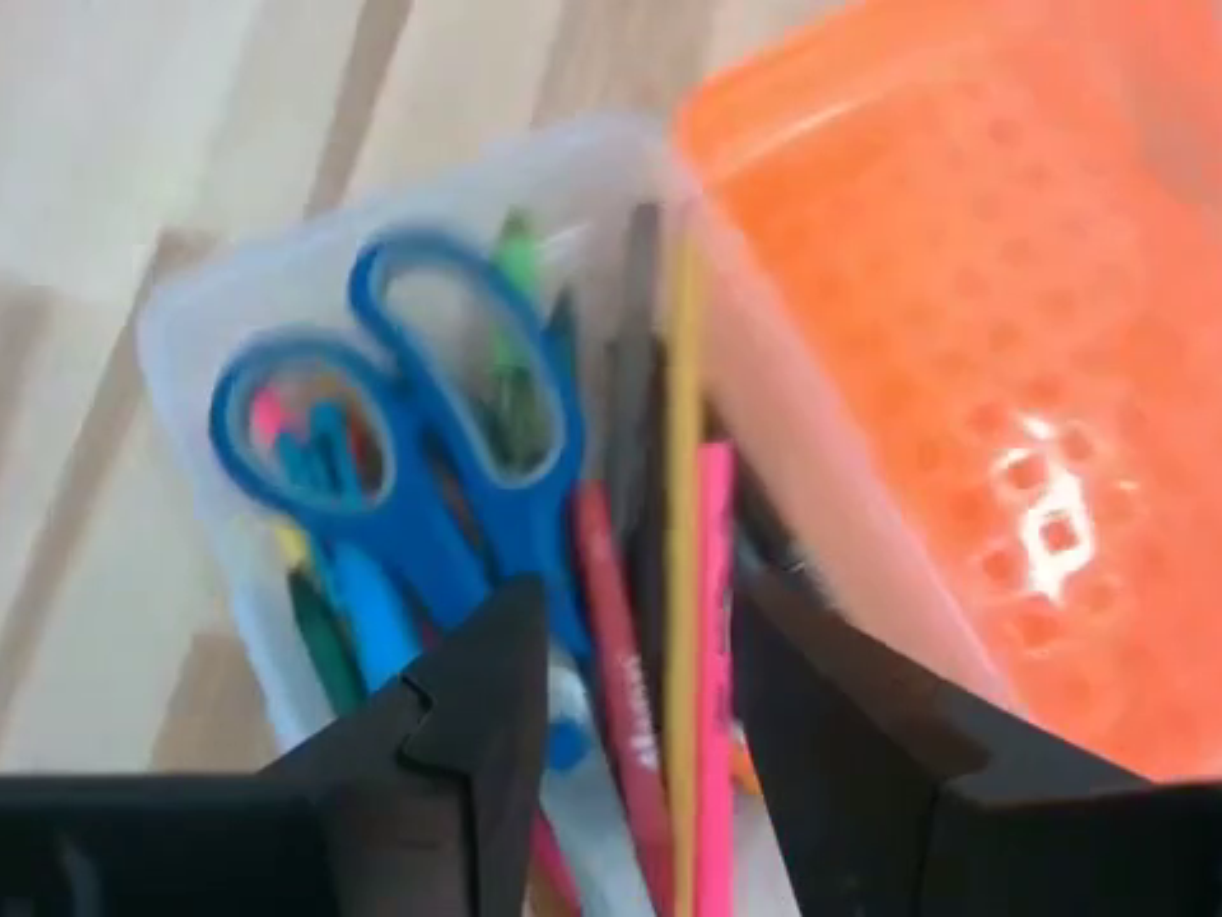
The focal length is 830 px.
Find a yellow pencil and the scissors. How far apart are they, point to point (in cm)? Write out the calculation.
Yellow pencil: at (681, 780), depth ≈ 17.2 cm
Scissors: at (398, 523), depth ≈ 18.0 cm
Difference in the image plane ≈ 8.0 cm
Depth difference = 18.0 - 17.2 = 0.8 cm
Total distance = √(difference in the image plane² + depth difference²) = √(8.0² + 0.8²) = 8.0 cm
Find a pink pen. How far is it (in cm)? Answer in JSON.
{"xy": [716, 459], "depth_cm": 19.1}
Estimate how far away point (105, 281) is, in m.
0.212
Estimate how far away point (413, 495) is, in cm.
18.1
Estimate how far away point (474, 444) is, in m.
0.184
